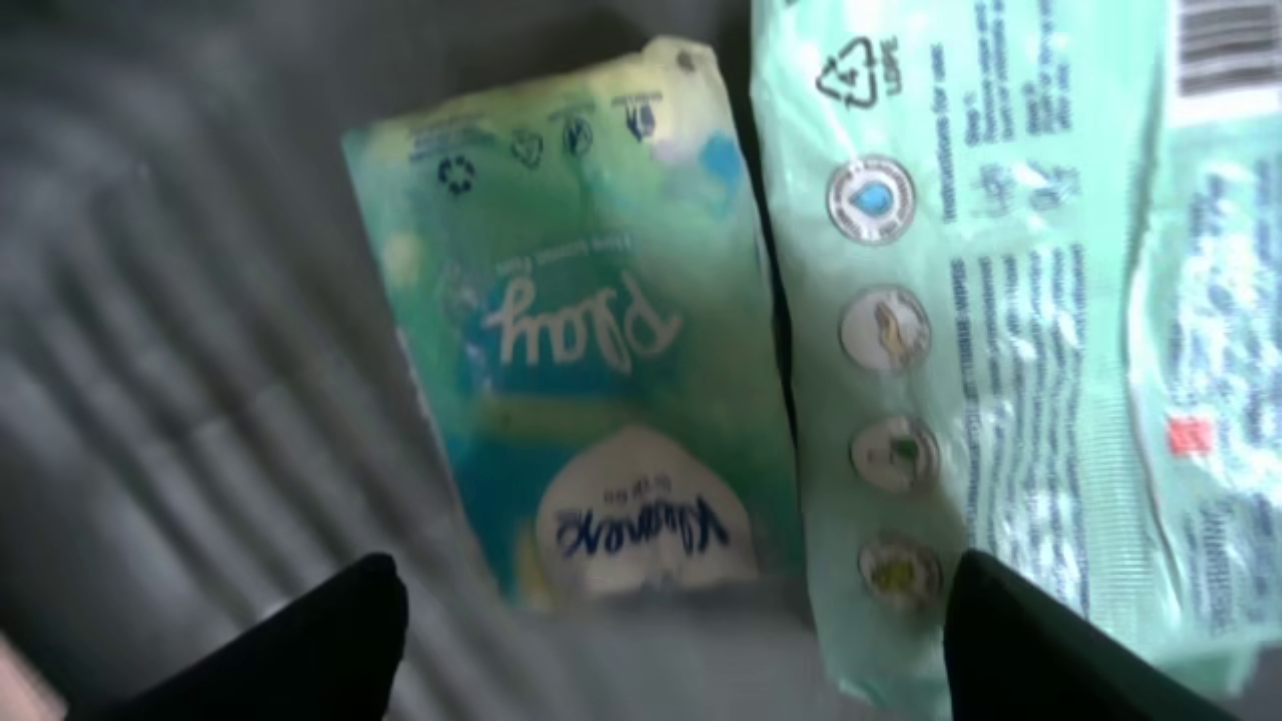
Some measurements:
The length of the green wipes pack seen at (553, 193) is what?
Answer:
about 0.074 metres
width of the green wipes pack seen at (553, 193)?
Answer:
about 0.052 metres
In this picture, how far from the camera is the green wipes pack seen at (553, 193)?
Answer:
about 0.087 metres
distance camera the pale green packet seen at (954, 111)
Answer:
about 0.085 metres
